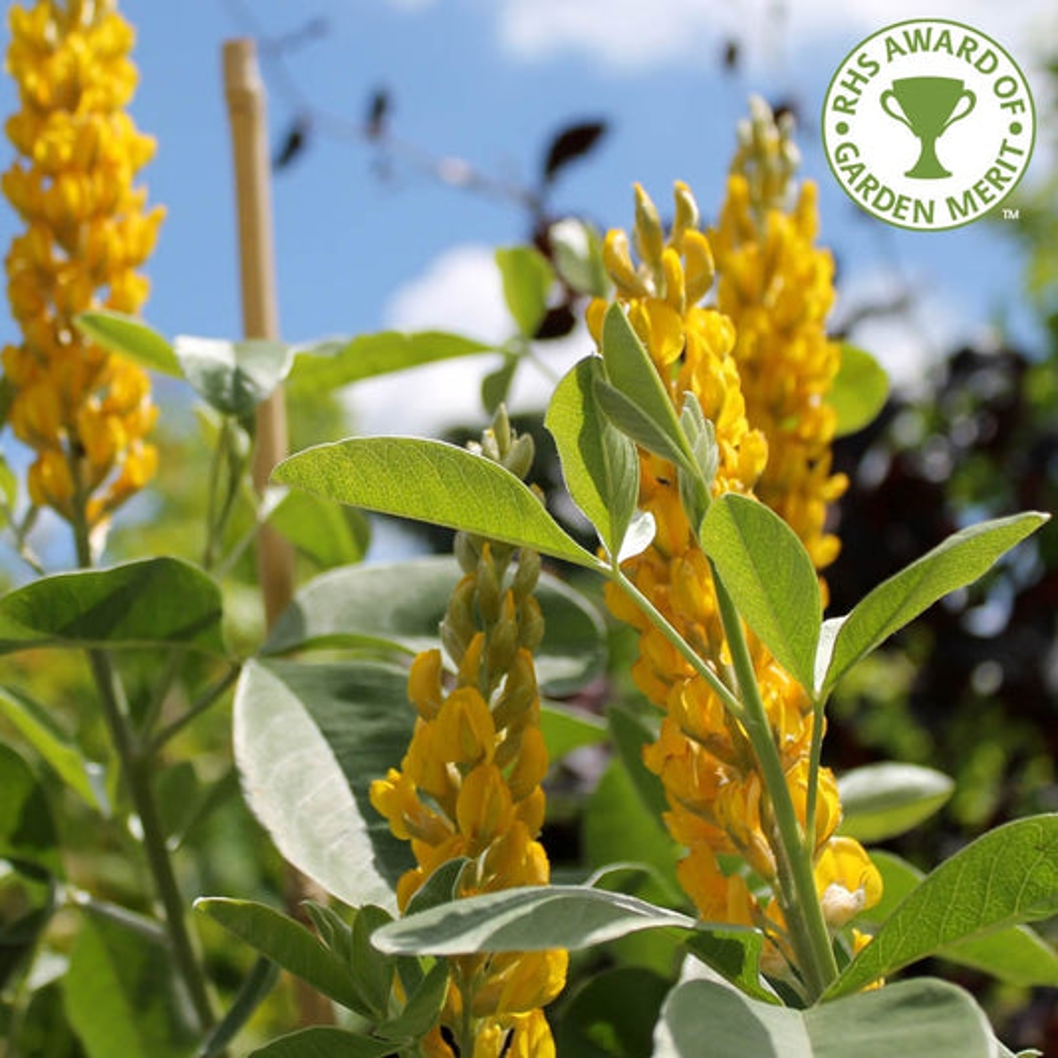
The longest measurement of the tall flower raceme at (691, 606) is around 0.126 m.
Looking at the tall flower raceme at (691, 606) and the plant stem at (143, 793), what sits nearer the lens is the tall flower raceme.
